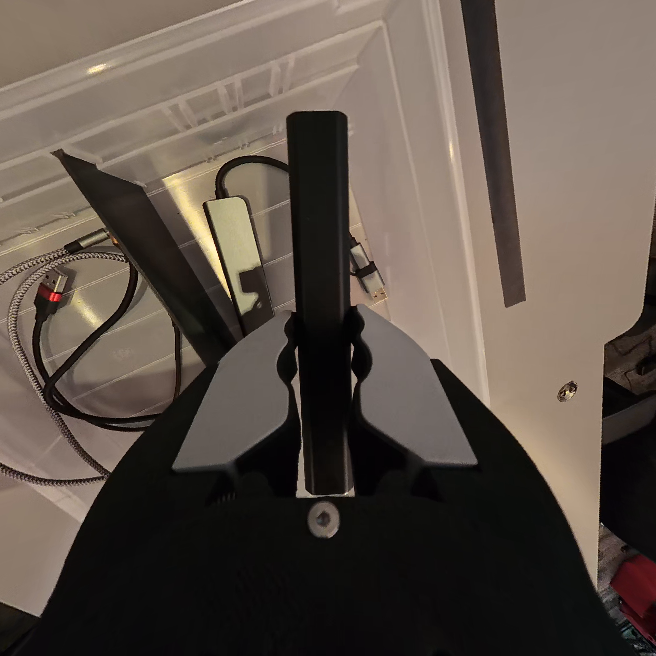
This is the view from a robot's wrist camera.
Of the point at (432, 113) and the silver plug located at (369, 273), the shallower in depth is the point at (432, 113).
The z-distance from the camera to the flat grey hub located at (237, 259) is 19.3 cm.
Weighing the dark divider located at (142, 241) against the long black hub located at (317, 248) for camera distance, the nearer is the long black hub.
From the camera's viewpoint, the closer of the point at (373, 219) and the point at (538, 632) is the point at (538, 632).
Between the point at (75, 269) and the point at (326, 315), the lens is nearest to the point at (326, 315).
